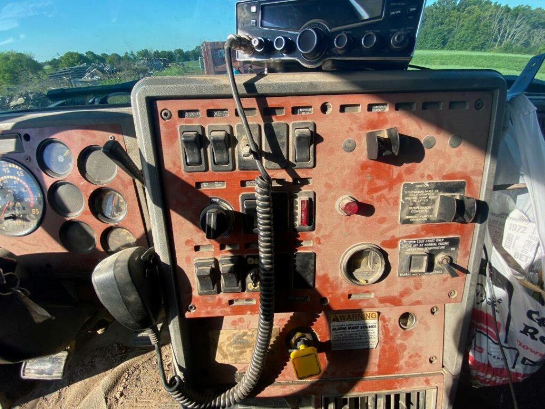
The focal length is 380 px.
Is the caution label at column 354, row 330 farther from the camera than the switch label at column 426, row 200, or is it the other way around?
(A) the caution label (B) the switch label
(A)
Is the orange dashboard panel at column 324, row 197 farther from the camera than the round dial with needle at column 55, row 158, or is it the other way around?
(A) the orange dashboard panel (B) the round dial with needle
(B)
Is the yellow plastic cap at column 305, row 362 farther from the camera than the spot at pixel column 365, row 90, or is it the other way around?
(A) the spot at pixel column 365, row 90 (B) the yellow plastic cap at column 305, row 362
(B)
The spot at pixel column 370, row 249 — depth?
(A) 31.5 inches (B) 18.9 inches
(B)
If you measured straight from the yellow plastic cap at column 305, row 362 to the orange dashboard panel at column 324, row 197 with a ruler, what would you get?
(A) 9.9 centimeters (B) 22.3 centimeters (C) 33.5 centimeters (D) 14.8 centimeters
(B)
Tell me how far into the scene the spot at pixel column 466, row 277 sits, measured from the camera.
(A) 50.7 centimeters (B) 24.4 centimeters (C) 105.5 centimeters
(A)
